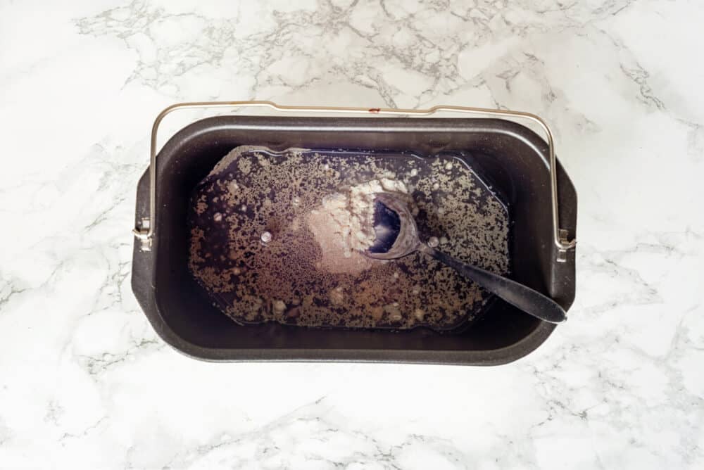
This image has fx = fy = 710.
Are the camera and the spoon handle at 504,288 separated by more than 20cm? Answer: Yes.
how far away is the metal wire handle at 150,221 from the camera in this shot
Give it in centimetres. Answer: Approx. 33.5cm.
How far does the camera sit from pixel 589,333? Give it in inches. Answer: Approx. 16.2in.
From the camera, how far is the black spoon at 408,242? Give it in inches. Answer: Approx. 14.9in.
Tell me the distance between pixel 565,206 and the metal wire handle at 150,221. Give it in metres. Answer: Approx. 0.198m.
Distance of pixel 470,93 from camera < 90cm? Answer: Yes.
